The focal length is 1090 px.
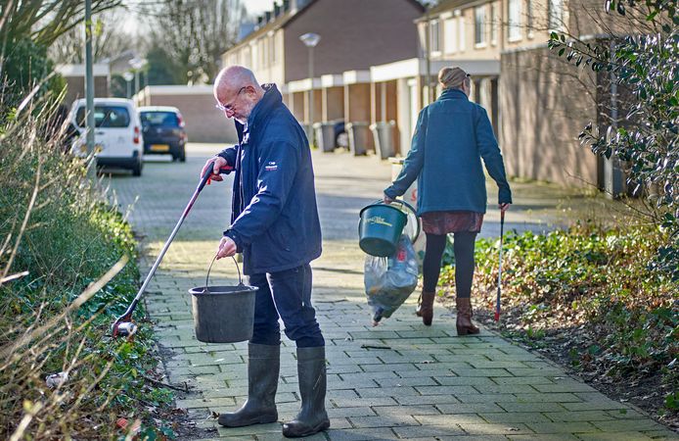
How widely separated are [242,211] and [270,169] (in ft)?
1.48

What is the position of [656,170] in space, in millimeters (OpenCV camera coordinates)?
(1716, -272, 5883)

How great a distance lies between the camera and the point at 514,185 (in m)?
24.9

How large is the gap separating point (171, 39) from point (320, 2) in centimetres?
2144

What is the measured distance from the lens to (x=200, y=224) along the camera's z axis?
52.6ft

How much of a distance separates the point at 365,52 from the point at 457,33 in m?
19.8

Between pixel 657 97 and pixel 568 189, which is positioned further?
pixel 568 189

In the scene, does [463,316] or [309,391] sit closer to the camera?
[309,391]

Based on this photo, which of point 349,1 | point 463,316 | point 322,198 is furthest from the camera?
point 349,1

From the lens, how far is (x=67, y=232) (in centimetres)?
829

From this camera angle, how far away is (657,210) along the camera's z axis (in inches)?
316

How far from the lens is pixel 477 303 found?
920 cm

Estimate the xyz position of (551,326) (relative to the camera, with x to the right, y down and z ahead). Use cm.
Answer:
(154, 77, 792)

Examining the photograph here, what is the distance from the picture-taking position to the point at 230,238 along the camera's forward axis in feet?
16.5

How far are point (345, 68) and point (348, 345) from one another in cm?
5050

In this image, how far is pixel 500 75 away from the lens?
28.9m

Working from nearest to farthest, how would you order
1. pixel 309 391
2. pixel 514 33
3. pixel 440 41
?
1. pixel 309 391
2. pixel 514 33
3. pixel 440 41

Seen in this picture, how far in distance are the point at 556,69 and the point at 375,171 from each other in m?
17.0

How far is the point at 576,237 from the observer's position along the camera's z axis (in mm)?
10625

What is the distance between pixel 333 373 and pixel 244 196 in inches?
63.7

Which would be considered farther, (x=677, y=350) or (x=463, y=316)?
(x=463, y=316)

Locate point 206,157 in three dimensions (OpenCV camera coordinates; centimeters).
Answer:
(-505, -240, 4144)

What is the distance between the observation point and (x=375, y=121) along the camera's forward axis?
40.4 meters
